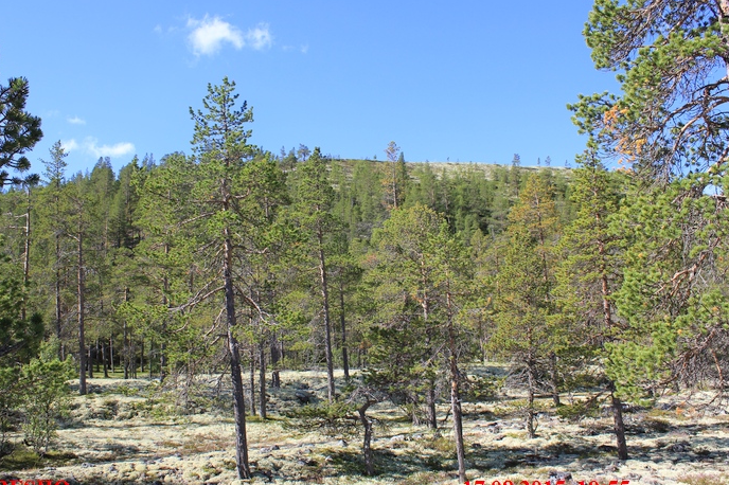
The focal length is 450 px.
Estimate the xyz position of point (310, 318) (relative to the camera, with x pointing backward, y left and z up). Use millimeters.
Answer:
(-29071, 3441, -4854)

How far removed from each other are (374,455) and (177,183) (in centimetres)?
1361

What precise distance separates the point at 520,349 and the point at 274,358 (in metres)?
23.1

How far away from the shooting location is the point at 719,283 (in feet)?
26.2

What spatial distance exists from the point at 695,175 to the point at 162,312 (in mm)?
14551

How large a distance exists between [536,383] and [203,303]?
15.9 meters

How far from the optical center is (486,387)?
55.8 feet

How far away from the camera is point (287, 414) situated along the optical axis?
1688 centimetres

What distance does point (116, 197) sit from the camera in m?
75.9

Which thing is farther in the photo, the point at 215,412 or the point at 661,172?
the point at 215,412

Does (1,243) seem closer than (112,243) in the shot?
Yes

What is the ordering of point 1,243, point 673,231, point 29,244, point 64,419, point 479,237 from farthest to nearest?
point 479,237, point 29,244, point 64,419, point 1,243, point 673,231

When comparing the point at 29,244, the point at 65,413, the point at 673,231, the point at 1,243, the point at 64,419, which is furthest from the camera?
the point at 29,244

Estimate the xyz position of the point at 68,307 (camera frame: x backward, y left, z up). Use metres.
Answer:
(-40.68, 26.94, -5.92)

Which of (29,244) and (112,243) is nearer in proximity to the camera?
(29,244)

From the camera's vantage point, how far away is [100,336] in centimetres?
4109

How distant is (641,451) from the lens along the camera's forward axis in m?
19.3

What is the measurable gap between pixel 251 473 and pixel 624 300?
1327cm

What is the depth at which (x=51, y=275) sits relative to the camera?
32386mm

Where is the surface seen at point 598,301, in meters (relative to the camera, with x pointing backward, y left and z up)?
(-18.50, -9.36, -2.36)

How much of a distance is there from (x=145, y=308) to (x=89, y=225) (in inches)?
773

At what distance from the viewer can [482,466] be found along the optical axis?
18291 mm

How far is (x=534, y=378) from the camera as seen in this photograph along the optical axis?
72.8 feet
